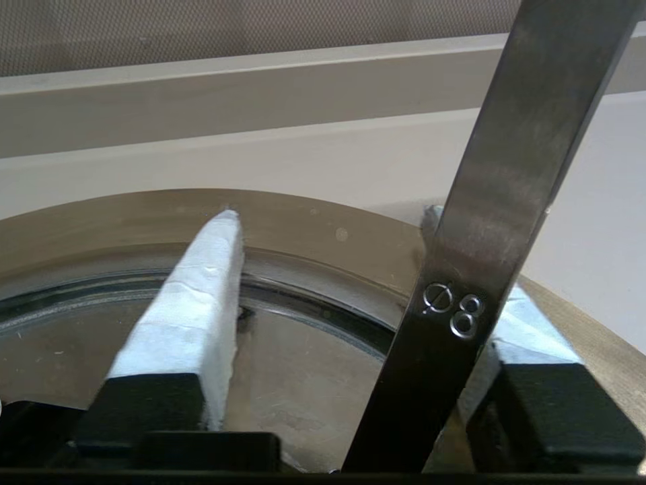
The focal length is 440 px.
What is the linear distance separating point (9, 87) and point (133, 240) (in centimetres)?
11.1

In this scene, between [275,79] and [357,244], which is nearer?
[357,244]

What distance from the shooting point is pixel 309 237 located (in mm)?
141

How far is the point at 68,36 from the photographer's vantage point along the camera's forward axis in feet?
0.702

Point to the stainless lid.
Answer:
[294,376]

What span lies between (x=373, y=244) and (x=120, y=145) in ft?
0.476

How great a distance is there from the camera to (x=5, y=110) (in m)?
0.185

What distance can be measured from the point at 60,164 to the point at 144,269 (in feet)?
0.343

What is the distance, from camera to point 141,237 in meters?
0.141

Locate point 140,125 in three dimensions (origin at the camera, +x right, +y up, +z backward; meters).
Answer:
(-0.089, 0.057, -0.207)

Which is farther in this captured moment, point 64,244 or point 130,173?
point 130,173

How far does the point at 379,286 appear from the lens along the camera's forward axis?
0.409 ft

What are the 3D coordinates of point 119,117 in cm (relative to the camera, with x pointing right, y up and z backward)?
(-9.6, 5.9, -20.1)

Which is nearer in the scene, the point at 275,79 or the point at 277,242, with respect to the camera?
the point at 277,242

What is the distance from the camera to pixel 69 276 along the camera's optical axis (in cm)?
13.4

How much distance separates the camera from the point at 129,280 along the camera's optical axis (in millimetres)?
138

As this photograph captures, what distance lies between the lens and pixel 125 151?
0.213 m

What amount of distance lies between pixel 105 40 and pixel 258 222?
15.0cm

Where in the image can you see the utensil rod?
[509,168]
